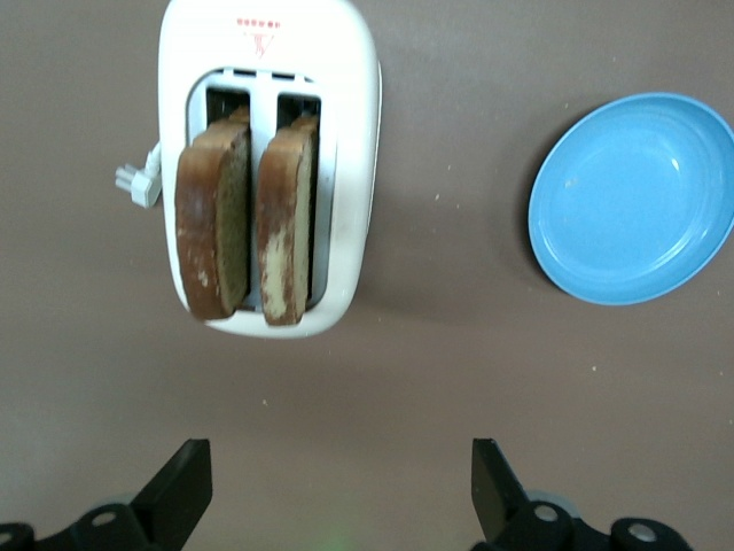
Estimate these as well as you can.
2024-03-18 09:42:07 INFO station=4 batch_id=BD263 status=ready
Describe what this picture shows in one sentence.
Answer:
Two black gripper fingers are open over a brownish-grey surface, where a white toaster with two pieces of bread in its slots sits to the left of an empty blue plate.
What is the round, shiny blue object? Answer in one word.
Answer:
Plate
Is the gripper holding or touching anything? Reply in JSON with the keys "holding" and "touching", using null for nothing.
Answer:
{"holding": null, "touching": null}
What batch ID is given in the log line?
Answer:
The batch ID is BD263.
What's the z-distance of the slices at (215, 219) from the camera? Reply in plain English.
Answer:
The slices at (215, 219) is at a depth of 21.5 cm.
